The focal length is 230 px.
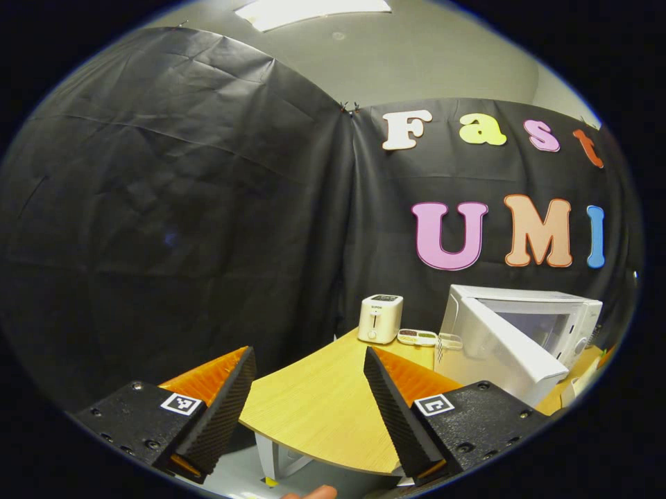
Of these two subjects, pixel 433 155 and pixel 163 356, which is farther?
pixel 433 155

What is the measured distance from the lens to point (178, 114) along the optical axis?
322mm

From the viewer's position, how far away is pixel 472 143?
72.0cm

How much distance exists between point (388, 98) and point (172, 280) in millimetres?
1462

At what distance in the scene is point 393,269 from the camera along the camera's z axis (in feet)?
2.927

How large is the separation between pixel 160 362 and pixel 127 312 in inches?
5.83

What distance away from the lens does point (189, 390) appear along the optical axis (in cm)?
6.4

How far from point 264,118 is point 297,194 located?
31.2 centimetres

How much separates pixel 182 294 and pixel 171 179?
279 mm

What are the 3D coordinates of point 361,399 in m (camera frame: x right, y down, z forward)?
(0.062, 0.307, 0.314)

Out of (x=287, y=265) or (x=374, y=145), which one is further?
(x=374, y=145)

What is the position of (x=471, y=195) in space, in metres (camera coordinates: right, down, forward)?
(0.541, -0.237, 0.717)

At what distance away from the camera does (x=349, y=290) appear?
0.942 meters

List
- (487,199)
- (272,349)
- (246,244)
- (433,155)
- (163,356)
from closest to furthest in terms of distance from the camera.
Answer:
(163,356) → (246,244) → (272,349) → (487,199) → (433,155)

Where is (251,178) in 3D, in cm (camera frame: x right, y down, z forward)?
(-21.4, -21.9, 53.9)

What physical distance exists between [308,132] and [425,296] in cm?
86.4

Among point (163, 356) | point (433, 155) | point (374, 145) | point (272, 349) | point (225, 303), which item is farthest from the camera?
point (374, 145)

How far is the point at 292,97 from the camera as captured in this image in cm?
66.0

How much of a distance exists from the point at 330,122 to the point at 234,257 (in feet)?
2.822

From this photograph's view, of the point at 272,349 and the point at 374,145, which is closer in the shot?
the point at 272,349

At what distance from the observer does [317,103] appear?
0.815m

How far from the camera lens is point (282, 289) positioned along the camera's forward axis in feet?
2.117

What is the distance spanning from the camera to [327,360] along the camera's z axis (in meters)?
0.489
